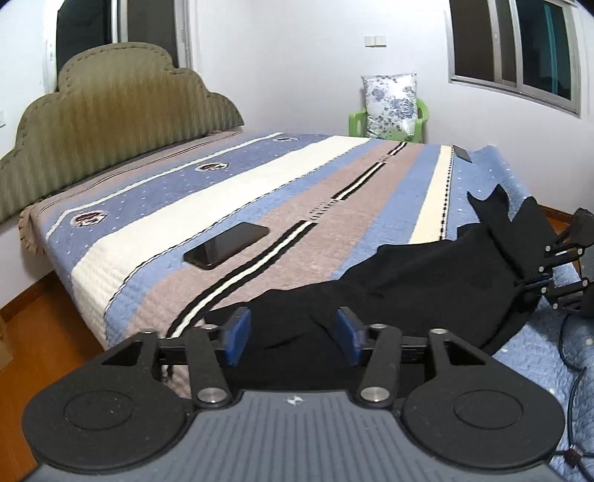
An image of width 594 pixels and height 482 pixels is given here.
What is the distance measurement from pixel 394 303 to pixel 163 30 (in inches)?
87.45

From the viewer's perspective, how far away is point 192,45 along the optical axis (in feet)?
5.223

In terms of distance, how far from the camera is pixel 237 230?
0.534 meters

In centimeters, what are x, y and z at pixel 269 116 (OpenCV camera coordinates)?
(-23.6, -120.9, 235.7)

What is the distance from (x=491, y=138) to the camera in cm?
154.1

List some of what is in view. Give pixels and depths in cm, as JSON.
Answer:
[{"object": "green chair", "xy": [419, 122], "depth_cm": 148.0}, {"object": "floral pillow", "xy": [389, 104], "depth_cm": 166.1}, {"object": "bed", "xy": [297, 192], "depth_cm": 71.5}, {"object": "black phone", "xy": [226, 244], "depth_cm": 48.1}]

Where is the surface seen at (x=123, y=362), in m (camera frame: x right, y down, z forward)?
(-0.060, 0.040, 0.077)

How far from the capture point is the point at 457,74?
1.452 m

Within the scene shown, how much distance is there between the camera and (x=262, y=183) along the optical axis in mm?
796

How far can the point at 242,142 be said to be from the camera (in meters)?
1.479

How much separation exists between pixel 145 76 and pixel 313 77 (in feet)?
4.387

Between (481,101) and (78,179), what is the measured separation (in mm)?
2664

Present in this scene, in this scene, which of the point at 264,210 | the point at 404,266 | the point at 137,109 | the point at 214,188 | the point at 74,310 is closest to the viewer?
the point at 404,266

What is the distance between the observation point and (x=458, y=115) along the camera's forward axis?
1.599m

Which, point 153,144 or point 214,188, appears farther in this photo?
point 153,144

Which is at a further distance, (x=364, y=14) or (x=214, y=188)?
(x=364, y=14)

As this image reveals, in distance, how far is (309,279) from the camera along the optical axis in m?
0.389

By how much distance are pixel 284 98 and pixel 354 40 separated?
818 millimetres
